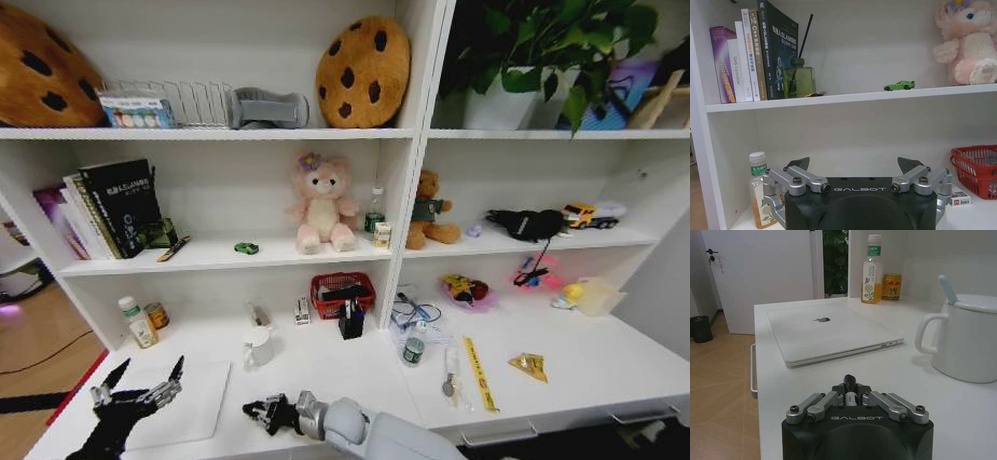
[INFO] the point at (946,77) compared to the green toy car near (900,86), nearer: the green toy car near (900,86)
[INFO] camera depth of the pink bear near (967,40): 0.546 metres
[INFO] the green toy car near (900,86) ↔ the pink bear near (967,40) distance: 0.261 metres
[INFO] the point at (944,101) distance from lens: 0.688 metres
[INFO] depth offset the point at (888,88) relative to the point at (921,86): -0.167 metres
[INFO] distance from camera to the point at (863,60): 0.673 metres
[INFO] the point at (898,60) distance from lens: 0.670 metres
